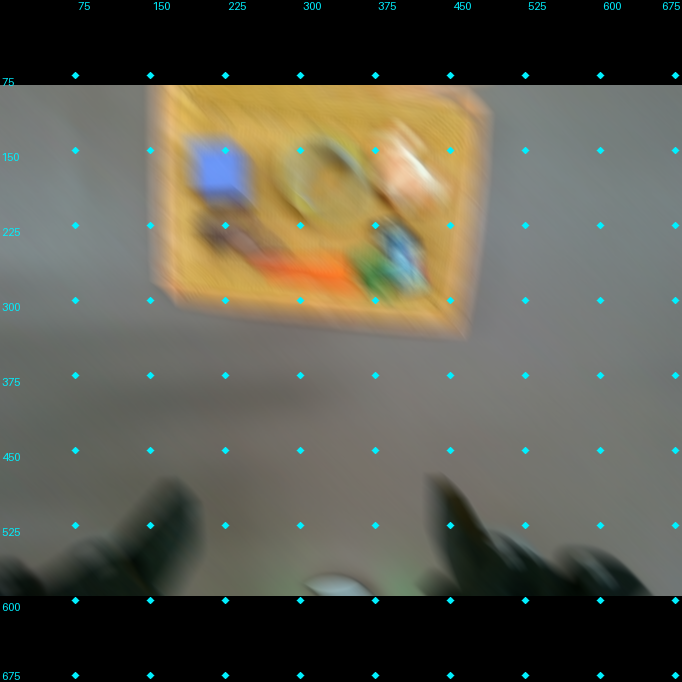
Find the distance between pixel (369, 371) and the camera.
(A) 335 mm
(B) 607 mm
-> (B)
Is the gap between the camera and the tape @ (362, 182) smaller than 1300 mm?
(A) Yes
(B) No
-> (A)
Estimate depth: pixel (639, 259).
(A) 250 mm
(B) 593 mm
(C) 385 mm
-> (B)
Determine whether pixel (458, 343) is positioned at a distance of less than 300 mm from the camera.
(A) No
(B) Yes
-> (A)
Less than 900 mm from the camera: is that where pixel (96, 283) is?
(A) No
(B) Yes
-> (B)
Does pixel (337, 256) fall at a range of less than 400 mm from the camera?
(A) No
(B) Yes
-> (A)
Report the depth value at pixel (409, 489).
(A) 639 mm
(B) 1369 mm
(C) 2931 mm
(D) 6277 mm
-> (A)
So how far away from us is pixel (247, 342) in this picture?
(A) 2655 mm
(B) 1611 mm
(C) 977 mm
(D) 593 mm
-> (D)
